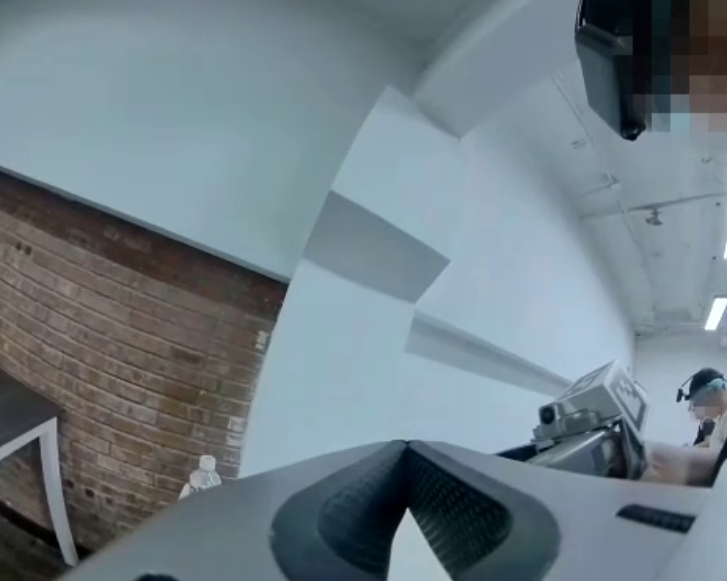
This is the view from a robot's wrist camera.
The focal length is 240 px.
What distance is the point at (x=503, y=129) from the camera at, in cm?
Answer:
Roughly 110.7 cm from the viewpoint.
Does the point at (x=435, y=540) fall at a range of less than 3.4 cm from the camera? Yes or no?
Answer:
No
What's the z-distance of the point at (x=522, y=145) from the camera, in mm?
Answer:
Looks like 1173 mm.
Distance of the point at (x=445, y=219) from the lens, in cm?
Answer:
64.0 cm from the camera.
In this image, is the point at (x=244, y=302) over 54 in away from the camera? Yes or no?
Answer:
No
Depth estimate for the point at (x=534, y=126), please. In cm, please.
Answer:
The point at (x=534, y=126) sits about 121.5 cm away.
